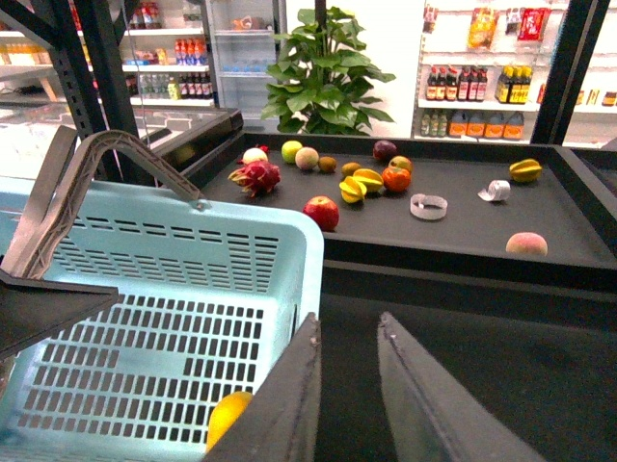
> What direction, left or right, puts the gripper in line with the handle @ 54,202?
Left, as far as I can tell.
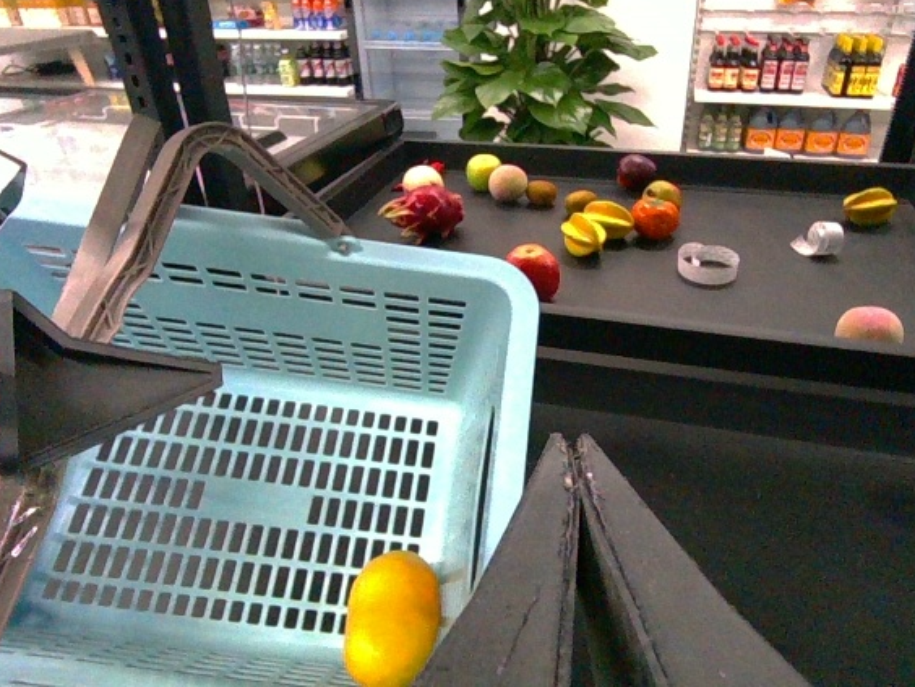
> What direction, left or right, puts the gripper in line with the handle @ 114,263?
Left, as far as I can tell.
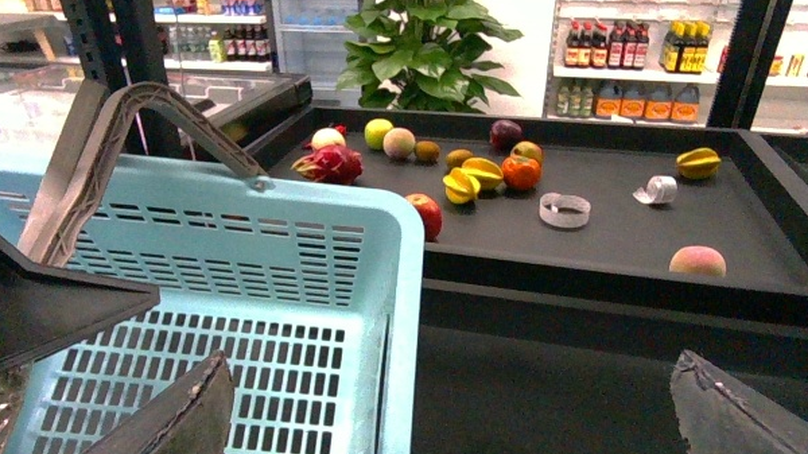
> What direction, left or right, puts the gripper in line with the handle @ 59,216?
Left, as far as I can tell.
